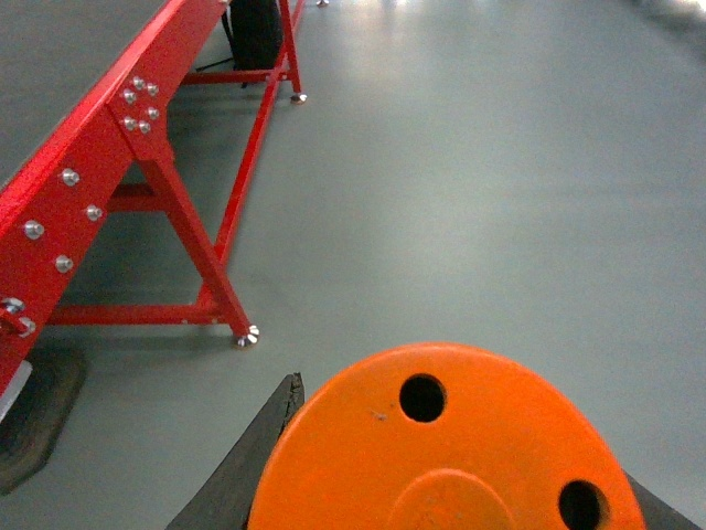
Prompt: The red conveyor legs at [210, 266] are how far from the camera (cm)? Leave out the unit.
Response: 102.9

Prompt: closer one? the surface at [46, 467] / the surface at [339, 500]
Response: surface at [339, 500]

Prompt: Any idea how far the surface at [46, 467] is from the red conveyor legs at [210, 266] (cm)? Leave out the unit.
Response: 66.7

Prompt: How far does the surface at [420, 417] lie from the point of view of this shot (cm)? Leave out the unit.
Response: 7.2

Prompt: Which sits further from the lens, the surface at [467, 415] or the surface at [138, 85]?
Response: surface at [138, 85]

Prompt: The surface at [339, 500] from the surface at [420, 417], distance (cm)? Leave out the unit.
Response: 1.8

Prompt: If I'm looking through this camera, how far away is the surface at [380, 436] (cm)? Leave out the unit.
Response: 7.0

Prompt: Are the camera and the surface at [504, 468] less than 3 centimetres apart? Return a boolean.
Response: False

